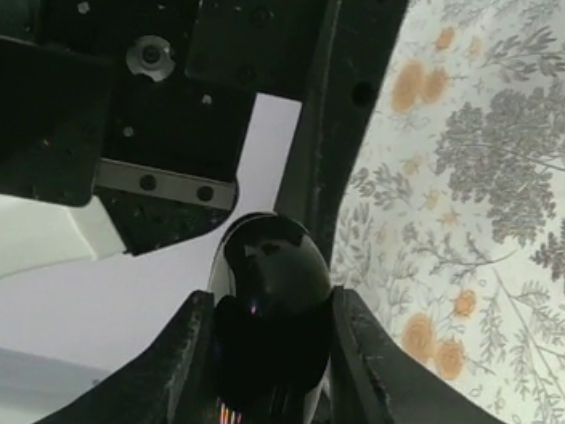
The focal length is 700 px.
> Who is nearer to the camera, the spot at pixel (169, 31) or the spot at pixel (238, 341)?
The spot at pixel (238, 341).
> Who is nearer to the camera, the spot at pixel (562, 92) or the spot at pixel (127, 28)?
The spot at pixel (127, 28).
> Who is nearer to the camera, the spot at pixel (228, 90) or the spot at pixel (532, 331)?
The spot at pixel (228, 90).
